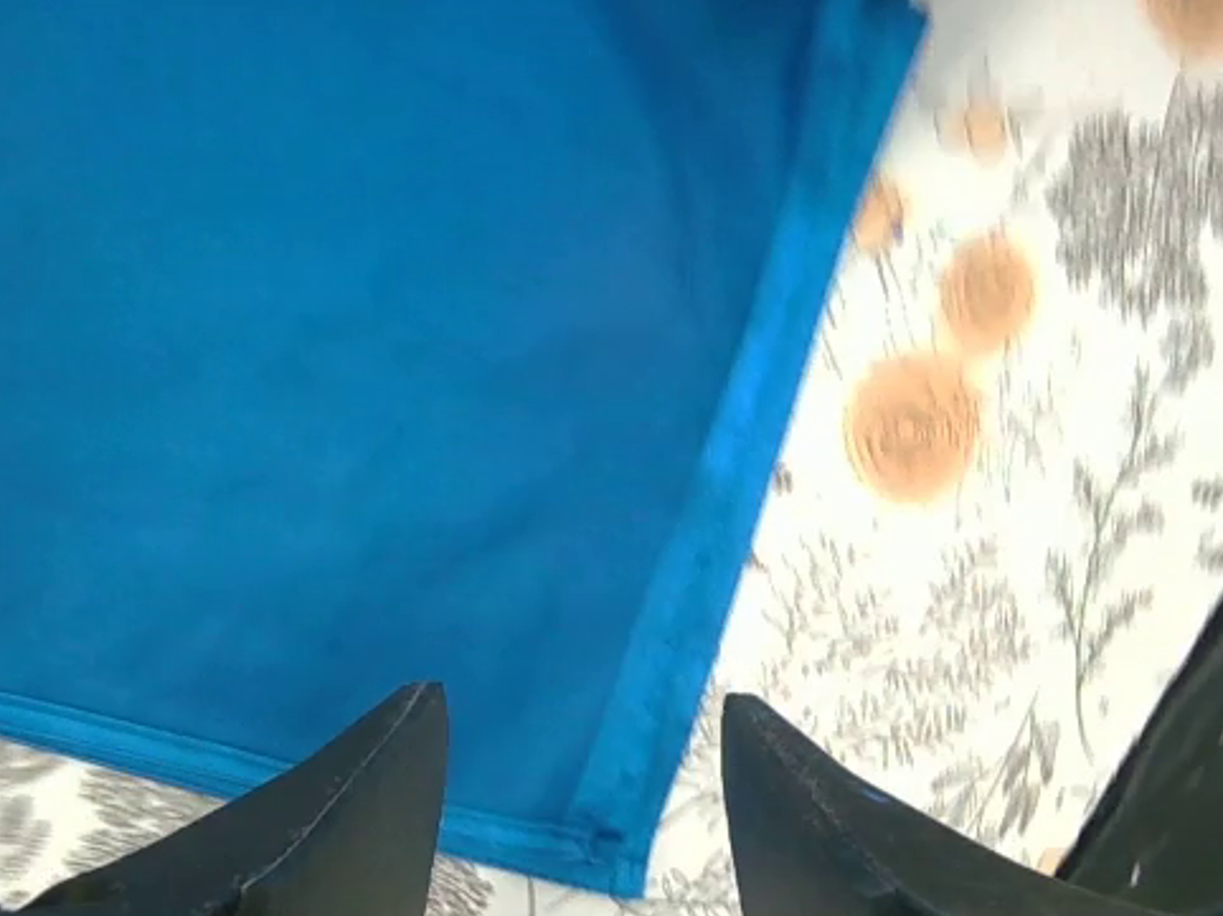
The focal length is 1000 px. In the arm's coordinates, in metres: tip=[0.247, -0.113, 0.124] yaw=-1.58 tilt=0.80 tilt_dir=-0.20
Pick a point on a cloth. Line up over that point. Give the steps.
Cloth: pixel (295, 343)
Where the gripper would land: (504, 624)
Gap right in the image ≈ -0.049 m
Gap up in the image ≈ 0.067 m
Image right, in the arm's axes = (cos(yaw), sin(yaw)) = (cos(-1.58), sin(-1.58)) = (-0.009, -1.000)
Image up, in the arm's axes = (-sin(yaw), cos(yaw)) = (1.000, -0.009)
Move = gap right · image right + gap up · image up = -0.049 · (-0.009, -1.000) + 0.067 · (1.000, -0.009) = (0.067, 0.048) m
Goal = tip + move = (0.247, -0.113) + (0.067, 0.048) = (0.314, -0.065) m
Distance to move = √(0.067² + 0.048²) = 0.082 m
Lined up to begin with (within 0.02 m)? 0.082 ≥ 0.02, so no
